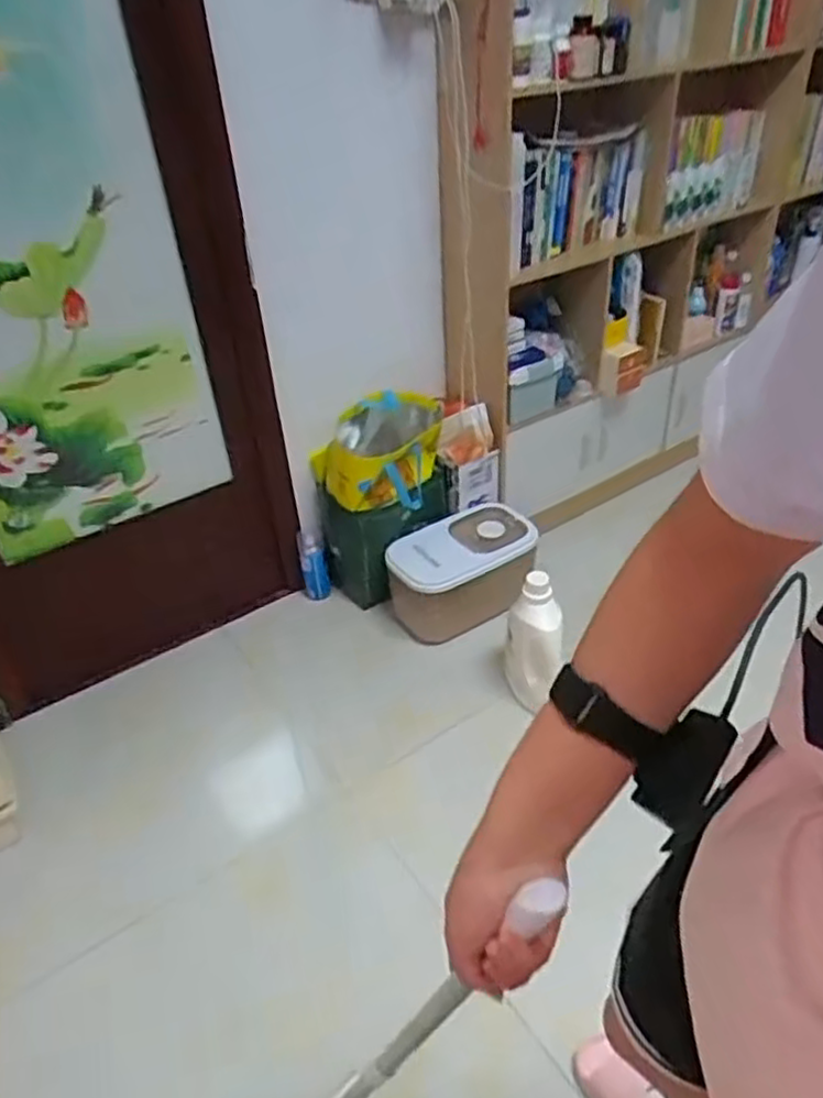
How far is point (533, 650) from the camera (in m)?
1.51
